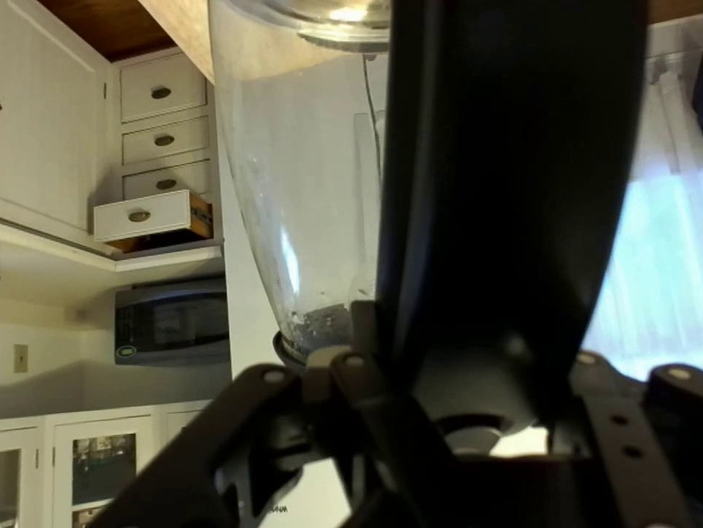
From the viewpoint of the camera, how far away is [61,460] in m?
1.747

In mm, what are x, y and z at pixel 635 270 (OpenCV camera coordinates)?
(1097, 27, 2101)

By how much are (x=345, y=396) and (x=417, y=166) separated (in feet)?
0.161

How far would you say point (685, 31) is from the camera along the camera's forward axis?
7.285ft

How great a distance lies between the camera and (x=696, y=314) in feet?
6.640

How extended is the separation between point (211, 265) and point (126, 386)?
2.407ft

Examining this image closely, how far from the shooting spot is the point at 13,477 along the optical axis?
1.654m

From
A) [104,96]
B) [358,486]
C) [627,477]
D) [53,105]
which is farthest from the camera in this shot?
[104,96]

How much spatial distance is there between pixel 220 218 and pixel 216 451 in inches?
67.84

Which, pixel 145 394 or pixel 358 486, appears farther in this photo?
pixel 145 394

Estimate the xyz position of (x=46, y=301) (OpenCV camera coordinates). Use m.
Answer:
(-1.157, 0.140, 2.016)

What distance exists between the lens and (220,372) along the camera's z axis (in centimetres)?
196.8

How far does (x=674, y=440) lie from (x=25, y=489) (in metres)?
2.039

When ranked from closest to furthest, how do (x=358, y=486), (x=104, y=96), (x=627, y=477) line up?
(x=627, y=477)
(x=358, y=486)
(x=104, y=96)

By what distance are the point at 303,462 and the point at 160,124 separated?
206.8cm

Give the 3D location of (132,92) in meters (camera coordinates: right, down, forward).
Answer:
(-0.843, -0.657, 2.052)

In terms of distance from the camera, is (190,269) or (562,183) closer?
(562,183)

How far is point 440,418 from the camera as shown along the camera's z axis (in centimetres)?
13.0

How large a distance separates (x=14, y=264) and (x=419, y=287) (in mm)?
1756

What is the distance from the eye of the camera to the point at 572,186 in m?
0.098

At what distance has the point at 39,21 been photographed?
1.702m

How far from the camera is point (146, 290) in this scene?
1899 mm

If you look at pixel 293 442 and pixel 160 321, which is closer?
pixel 293 442
